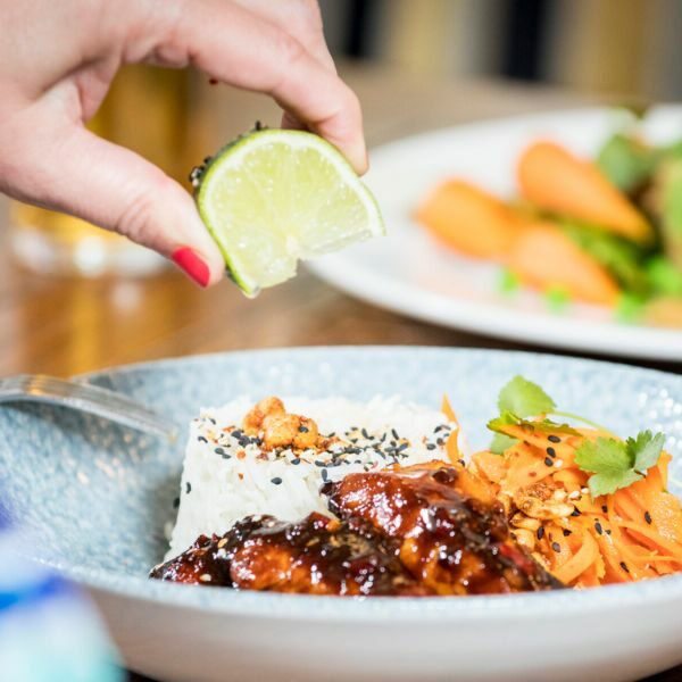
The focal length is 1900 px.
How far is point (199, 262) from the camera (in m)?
0.534
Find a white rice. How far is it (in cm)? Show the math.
Location: (290, 470)
Opposite edges: (181, 492), (445, 417)
Span in pixels = √((445 - 181)² + (492 - 417)²) = 274 px
True span ≈ 8.1 cm
Depth = focal length × true span / span in pixels = 1900 × 8.1 / 274 = 56.2 cm
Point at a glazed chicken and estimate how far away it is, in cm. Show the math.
Location: (375, 541)
Opposite edges: (154, 568), (508, 534)
Span in pixels = √((508 - 154)² + (568 - 534)²) = 356 px
True span ≈ 8.9 cm
Depth = focal length × true span / span in pixels = 1900 × 8.9 / 356 = 47.5 cm
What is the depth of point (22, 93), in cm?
52.4
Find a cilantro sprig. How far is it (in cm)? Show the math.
Location: (590, 454)
Opposite edges: (499, 404), (649, 467)
Span in pixels = √((649 - 499)² + (467 - 404)²) = 163 px
True span ≈ 4.6 cm
Depth = focal length × true span / span in pixels = 1900 × 4.6 / 163 = 53.6 cm
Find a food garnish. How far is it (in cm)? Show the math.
Location: (281, 204)
Opposite edges: (199, 206), (374, 201)
Span in pixels = √((374 - 199)² + (206 - 201)²) = 175 px
True span ≈ 5.2 cm
Depth = focal length × true span / span in pixels = 1900 × 5.2 / 175 = 56.5 cm
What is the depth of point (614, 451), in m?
0.533
